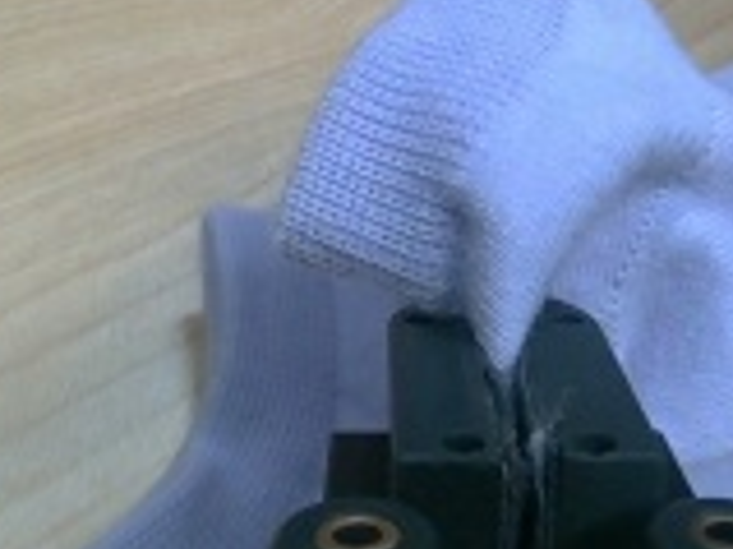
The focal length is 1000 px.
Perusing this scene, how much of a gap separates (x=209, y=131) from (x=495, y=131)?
0.088 m

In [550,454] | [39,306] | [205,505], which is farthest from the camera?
[39,306]

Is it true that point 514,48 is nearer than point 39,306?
Yes

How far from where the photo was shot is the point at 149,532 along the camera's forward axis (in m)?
0.127

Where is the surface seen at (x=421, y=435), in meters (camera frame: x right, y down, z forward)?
(0.004, 0.013, 0.077)

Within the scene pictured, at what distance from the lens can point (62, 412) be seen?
5.52 inches

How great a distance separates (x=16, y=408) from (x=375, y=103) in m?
0.072

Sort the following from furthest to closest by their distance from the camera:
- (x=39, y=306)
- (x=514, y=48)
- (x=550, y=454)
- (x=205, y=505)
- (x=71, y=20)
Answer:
(x=71, y=20), (x=39, y=306), (x=205, y=505), (x=514, y=48), (x=550, y=454)

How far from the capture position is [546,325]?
0.098m

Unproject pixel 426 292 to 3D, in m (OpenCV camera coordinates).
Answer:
(0.006, 0.002, 0.102)

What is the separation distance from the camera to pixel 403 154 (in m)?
0.100

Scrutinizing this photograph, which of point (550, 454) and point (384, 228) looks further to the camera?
point (384, 228)

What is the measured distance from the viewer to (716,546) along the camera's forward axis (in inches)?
2.68

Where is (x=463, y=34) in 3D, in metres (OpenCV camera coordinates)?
(0.010, -0.023, 0.099)

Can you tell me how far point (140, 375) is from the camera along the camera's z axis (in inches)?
5.76

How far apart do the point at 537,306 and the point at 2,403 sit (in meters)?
0.079

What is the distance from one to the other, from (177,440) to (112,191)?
0.156ft

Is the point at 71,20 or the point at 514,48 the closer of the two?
the point at 514,48

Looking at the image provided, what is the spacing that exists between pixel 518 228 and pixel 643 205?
22 mm

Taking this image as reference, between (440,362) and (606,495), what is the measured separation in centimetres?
2.3

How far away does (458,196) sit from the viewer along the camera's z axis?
0.325ft

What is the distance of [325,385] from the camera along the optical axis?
0.134 metres

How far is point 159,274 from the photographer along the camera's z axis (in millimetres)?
157
